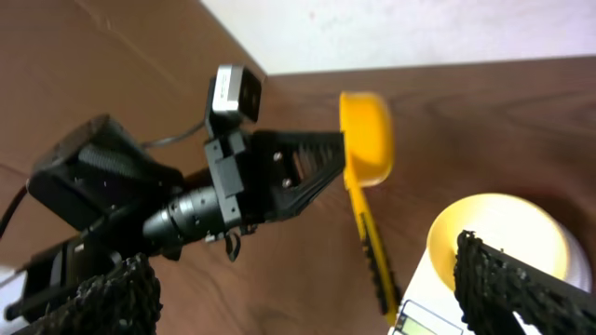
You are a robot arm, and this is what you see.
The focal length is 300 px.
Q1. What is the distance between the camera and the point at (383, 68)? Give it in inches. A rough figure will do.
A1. 27 inches.

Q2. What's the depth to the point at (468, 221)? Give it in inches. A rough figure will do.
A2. 14 inches.

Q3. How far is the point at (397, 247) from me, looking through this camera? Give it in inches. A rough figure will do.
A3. 17 inches.

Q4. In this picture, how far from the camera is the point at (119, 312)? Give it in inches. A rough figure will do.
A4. 3 inches.

